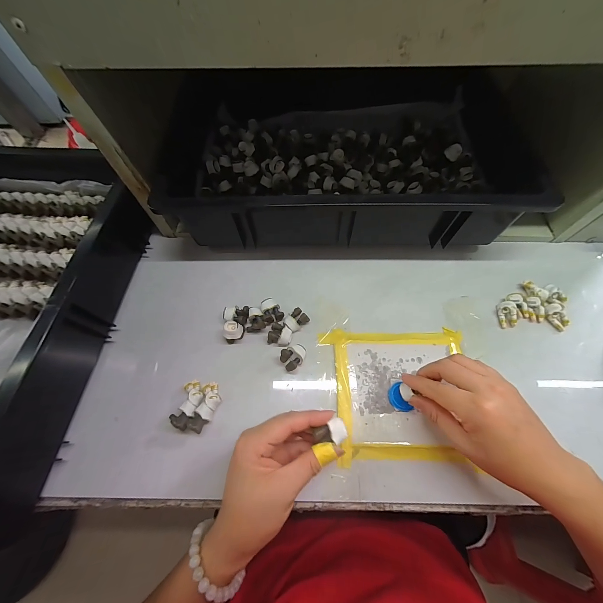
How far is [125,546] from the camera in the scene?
104.4 cm

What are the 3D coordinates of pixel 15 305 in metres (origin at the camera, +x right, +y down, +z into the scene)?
(-0.322, 0.004, 0.295)

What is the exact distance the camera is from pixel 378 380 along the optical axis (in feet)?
0.984

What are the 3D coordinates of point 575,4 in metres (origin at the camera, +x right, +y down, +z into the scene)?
(0.178, -0.193, 0.170)

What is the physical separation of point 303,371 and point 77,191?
0.419 metres

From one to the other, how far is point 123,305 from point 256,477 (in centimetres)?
27.9

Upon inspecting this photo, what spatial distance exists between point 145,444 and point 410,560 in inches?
13.02

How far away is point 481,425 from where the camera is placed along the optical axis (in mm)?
205

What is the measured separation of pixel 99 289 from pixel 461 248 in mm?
484

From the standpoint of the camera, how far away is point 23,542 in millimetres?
830

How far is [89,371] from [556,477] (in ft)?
1.480

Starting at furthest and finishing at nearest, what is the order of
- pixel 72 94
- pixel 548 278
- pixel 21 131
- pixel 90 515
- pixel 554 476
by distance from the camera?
pixel 90 515, pixel 21 131, pixel 548 278, pixel 72 94, pixel 554 476

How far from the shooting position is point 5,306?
0.295m

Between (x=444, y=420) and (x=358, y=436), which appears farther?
(x=358, y=436)

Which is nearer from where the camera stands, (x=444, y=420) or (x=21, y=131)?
(x=444, y=420)

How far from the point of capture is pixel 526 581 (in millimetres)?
612

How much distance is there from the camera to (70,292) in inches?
9.99

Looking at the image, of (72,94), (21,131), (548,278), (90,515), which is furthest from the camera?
(90,515)

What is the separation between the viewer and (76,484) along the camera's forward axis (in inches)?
10.33

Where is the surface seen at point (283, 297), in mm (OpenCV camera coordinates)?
(-24, -5, 354)

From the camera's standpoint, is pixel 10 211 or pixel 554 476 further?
pixel 10 211

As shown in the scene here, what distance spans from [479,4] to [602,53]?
10.4 cm

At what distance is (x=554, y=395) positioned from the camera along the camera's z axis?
29.5 centimetres
